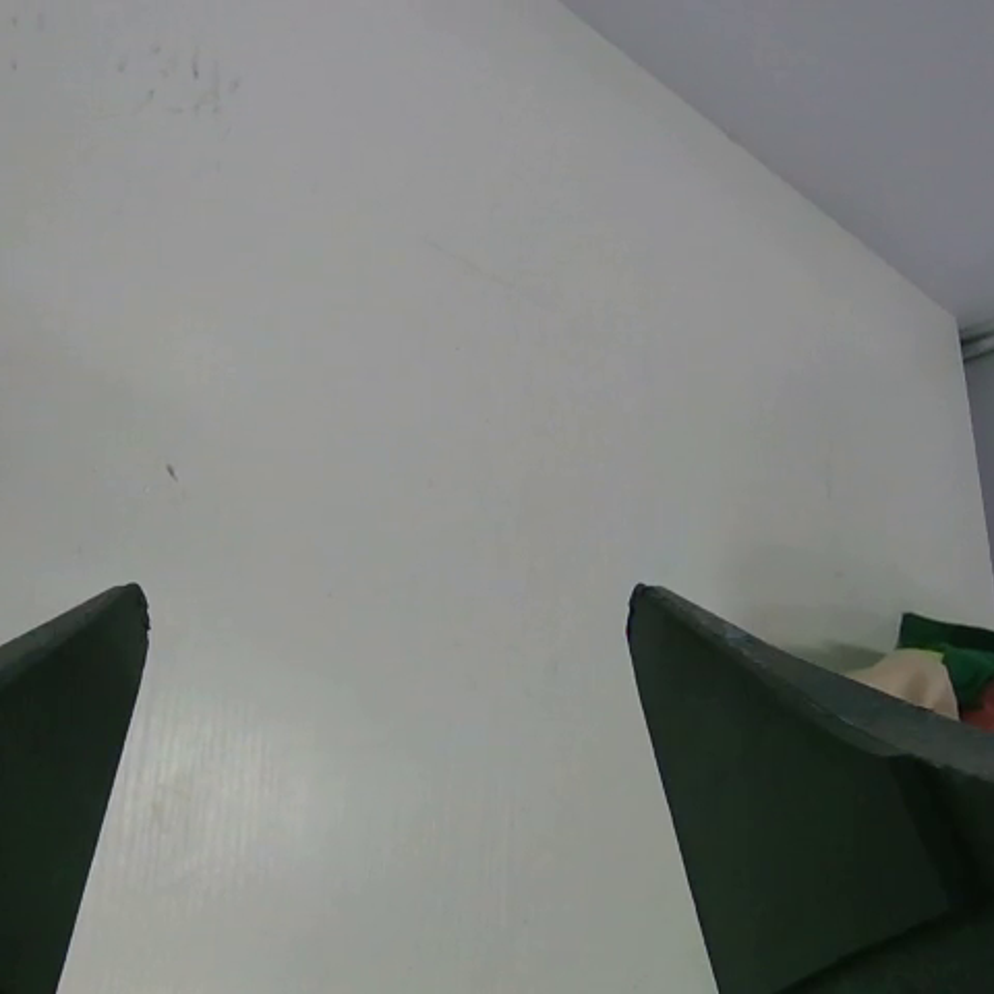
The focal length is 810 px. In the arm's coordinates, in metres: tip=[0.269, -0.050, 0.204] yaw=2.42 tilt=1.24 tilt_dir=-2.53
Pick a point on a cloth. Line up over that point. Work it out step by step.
Cloth: at (912, 674)
Where the gripper would land: (93, 666)
Offset right in the picture ~ 0.428 m
Offset up in the picture ~ 0.006 m
Picture right, in the arm's axes = (cos(yaw), sin(yaw)) = (cos(2.42), sin(2.42)) = (-0.751, 0.661)
Picture up, in the arm's axes = (-sin(yaw), cos(yaw)) = (-0.661, -0.751)
Move = offset right * picture right + offset up * picture up = 0.428 * (-0.751, 0.661) + 0.006 * (-0.661, -0.751) = (-0.325, 0.278) m
Goal = tip + move = (0.269, -0.050) + (-0.325, 0.278) = (-0.056, 0.228) m
Distance to move = sqrt((-0.325)**2 + 0.278**2) = 0.428 m
Lined up before moving (within 0.02 m)? 0.428 >= 0.02, so no
